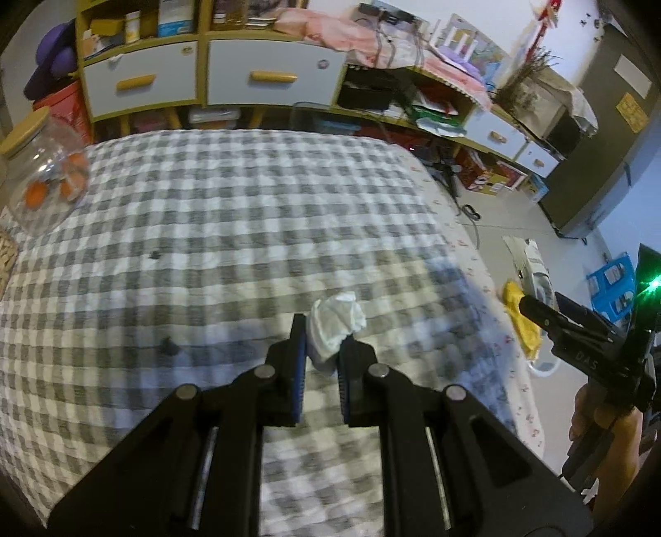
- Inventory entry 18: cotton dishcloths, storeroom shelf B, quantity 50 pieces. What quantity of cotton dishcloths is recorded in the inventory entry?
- The entry records a quantity of 50 pieces.
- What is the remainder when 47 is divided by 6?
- The remainder is five.
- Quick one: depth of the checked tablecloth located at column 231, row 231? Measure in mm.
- 236 mm.
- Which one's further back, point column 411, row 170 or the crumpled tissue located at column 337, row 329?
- Point column 411, row 170.
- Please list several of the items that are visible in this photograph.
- Gripper, crumpled tissue, checked cloth, glass jar, drawers, blue basket
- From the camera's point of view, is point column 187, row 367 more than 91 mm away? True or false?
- True.
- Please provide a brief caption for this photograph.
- Gripper holding a crumpled white tissue
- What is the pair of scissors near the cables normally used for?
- Scissors are normally used for cutting materials such as paper or fabric.
